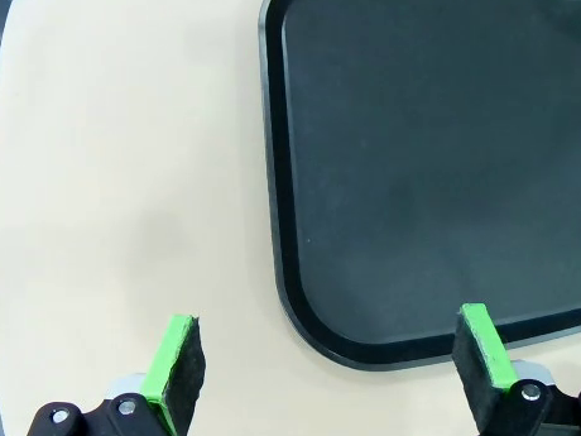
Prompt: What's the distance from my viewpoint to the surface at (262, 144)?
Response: 269 mm

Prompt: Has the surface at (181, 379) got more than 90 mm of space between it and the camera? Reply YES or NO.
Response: YES

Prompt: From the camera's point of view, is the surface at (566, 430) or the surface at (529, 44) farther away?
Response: the surface at (529, 44)

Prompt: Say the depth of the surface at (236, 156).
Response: 268 mm

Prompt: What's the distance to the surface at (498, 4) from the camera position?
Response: 287 mm

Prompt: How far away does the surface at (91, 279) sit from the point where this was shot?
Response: 255 mm

